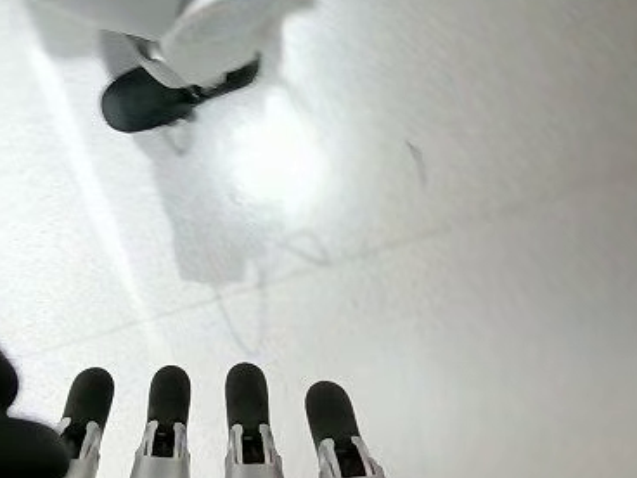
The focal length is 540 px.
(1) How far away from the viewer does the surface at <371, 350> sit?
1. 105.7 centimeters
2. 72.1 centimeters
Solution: 2. 72.1 centimeters
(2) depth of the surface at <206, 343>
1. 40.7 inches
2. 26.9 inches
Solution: 2. 26.9 inches
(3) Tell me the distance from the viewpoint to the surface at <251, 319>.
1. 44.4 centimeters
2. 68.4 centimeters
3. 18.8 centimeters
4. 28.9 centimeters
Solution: 2. 68.4 centimeters
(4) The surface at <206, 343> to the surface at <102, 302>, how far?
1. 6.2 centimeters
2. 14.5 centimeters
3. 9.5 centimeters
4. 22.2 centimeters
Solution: 2. 14.5 centimeters
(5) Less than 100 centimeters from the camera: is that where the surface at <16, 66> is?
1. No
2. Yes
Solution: 2. Yes
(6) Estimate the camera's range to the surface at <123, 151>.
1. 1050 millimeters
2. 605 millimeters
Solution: 2. 605 millimeters
